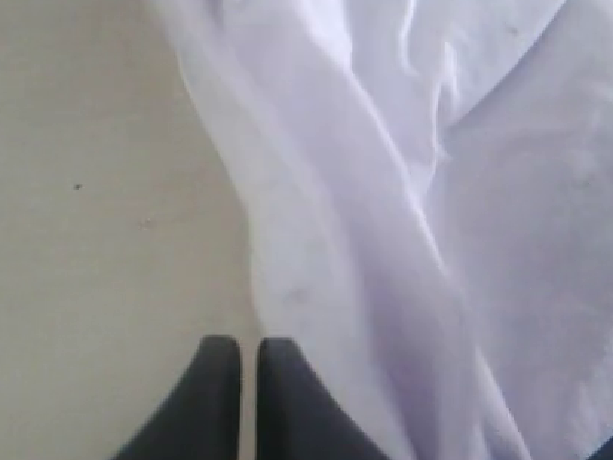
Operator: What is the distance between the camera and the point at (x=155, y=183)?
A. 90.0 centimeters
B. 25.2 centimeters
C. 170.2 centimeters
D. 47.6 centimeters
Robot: B. 25.2 centimeters
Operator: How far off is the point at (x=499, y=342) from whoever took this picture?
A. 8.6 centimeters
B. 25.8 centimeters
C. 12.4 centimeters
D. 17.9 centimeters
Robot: B. 25.8 centimeters
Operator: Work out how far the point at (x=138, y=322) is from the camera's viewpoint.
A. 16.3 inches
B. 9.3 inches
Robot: B. 9.3 inches
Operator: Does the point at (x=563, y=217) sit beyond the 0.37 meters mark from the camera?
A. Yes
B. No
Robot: B. No
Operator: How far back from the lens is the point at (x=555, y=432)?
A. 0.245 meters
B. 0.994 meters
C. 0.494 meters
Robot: A. 0.245 meters
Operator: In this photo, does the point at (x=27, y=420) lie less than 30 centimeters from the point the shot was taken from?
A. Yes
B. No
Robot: A. Yes
